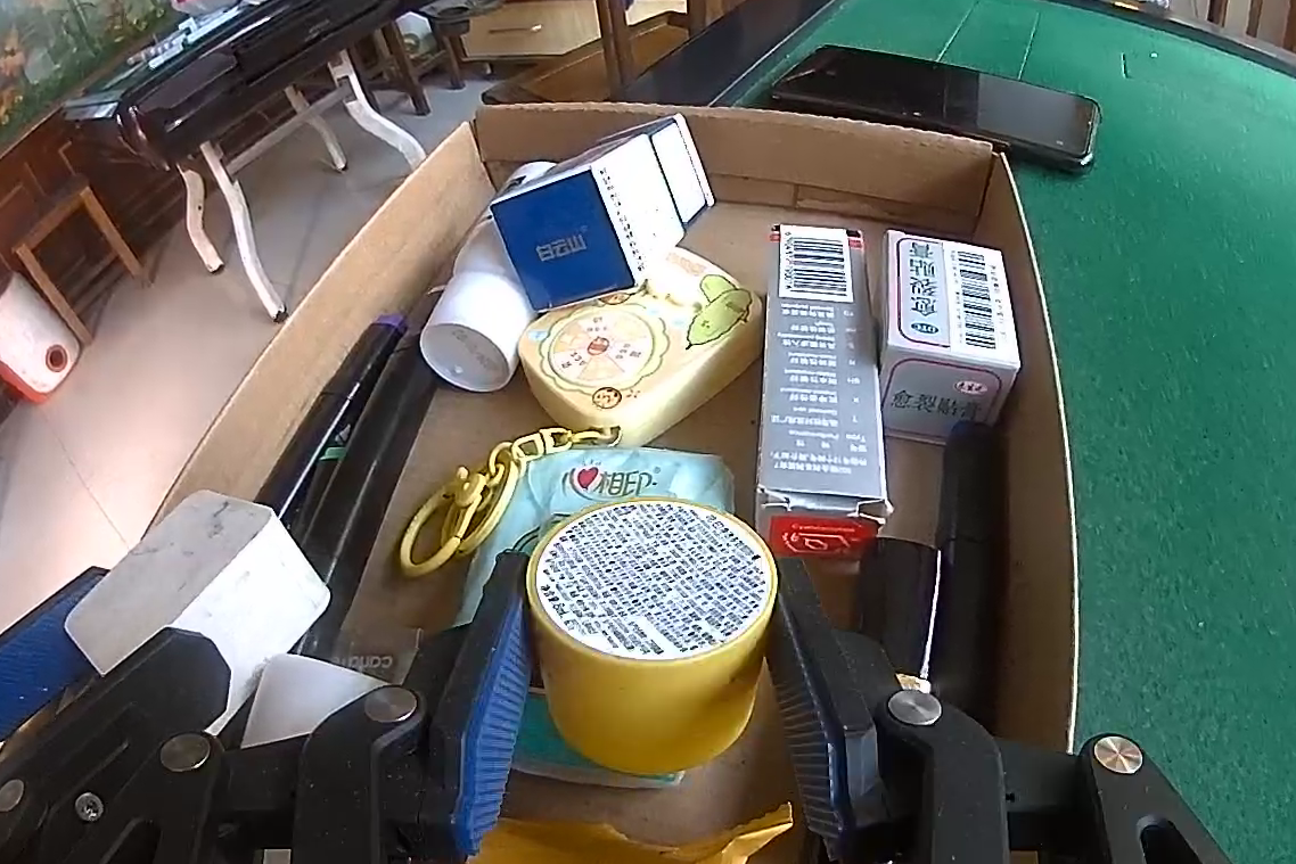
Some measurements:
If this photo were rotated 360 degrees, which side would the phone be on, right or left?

Right.

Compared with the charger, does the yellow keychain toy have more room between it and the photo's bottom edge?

Yes.

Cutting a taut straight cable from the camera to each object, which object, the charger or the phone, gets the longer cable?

The phone.

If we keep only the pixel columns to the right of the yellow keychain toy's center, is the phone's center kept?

Yes.

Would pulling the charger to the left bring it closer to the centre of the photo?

No.

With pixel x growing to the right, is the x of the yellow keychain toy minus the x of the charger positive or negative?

Positive.

